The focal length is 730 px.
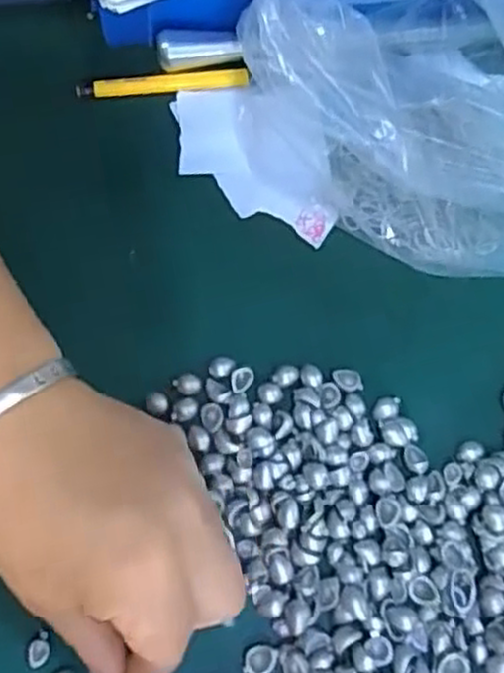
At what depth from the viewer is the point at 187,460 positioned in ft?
0.899

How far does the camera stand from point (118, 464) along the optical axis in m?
0.249

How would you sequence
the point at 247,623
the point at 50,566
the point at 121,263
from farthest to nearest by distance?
the point at 121,263
the point at 247,623
the point at 50,566

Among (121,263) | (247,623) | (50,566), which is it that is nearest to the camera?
(50,566)

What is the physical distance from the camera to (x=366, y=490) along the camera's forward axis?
324 mm

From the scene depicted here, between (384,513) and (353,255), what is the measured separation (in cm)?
11.9

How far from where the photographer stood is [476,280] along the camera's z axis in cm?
36.1

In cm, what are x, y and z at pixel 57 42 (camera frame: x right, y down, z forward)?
(-10.6, -16.2, 37.4)

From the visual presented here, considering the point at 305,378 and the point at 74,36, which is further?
the point at 74,36

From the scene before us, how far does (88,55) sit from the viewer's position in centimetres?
36.8

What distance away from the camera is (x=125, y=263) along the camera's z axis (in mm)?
346

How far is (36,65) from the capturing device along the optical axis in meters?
0.368

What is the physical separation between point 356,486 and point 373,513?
13 millimetres

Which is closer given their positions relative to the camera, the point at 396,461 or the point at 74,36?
the point at 396,461

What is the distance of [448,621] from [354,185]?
19.5 cm

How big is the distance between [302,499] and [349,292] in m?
0.097

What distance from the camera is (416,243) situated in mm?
361

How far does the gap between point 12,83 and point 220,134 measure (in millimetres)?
114

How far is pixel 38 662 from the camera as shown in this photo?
11.63 inches

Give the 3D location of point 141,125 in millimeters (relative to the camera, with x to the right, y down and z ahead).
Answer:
(-58, -111, 365)

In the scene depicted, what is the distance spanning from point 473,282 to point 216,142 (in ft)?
0.479

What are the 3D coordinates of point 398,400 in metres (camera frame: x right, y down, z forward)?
(0.065, 0.026, 0.336)
